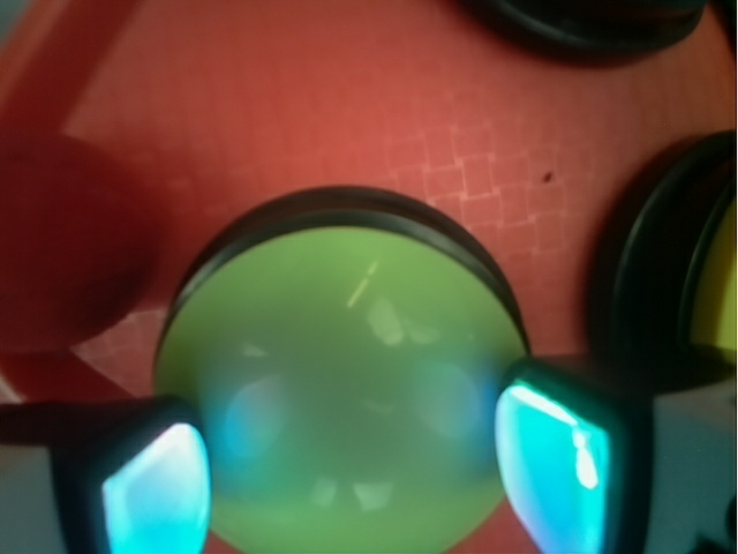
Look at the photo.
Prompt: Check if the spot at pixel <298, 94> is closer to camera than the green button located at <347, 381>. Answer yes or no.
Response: No.

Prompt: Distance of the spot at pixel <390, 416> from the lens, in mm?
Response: Roughly 66 mm.

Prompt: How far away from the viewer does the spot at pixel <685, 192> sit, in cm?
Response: Looks like 7.9 cm.

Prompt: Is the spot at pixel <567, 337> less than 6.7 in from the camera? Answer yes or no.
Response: Yes.

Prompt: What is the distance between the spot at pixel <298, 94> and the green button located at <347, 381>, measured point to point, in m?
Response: Around 0.067 m, point to point.

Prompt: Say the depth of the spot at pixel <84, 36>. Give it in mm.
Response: Roughly 79 mm from the viewpoint.

